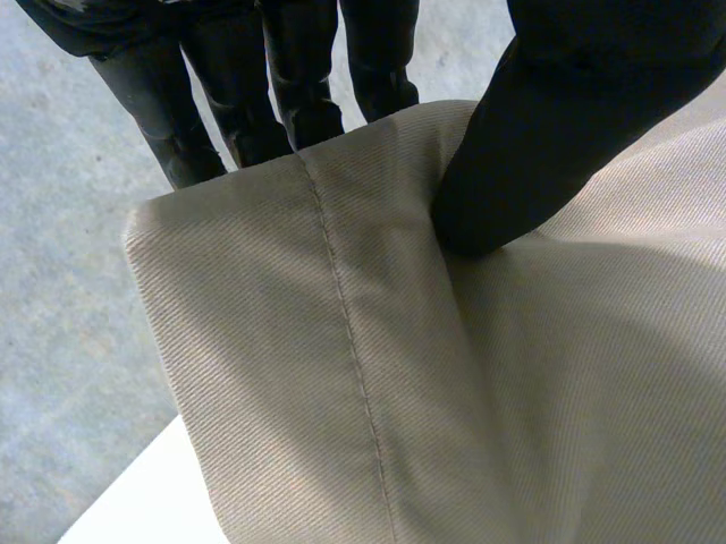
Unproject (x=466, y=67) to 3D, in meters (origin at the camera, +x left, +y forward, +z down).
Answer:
(-0.193, 0.832, -0.392)

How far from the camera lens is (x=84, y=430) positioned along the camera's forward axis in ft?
1.922

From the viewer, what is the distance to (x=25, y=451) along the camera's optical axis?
1.830 ft

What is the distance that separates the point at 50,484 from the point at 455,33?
95.1 cm

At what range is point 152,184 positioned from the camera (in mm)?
599

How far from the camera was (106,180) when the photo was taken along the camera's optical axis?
57.3 cm

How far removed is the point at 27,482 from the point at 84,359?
6.51 inches

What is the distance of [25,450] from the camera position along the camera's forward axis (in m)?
0.558

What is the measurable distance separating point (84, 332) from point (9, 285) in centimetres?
10.0

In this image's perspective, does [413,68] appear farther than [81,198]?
Yes

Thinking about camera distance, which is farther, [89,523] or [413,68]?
[413,68]

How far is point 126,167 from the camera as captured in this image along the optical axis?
58.3 cm

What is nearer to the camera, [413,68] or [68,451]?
[68,451]

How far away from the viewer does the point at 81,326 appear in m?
0.574

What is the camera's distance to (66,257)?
559mm

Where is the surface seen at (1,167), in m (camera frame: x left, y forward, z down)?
(0.428, 0.521, -0.128)

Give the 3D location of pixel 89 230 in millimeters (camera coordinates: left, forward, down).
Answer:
(354, 569, -58)

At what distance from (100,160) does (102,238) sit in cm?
10.0

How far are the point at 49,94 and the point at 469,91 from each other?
0.669m

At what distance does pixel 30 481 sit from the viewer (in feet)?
1.847

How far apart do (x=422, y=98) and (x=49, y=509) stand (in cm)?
83.5
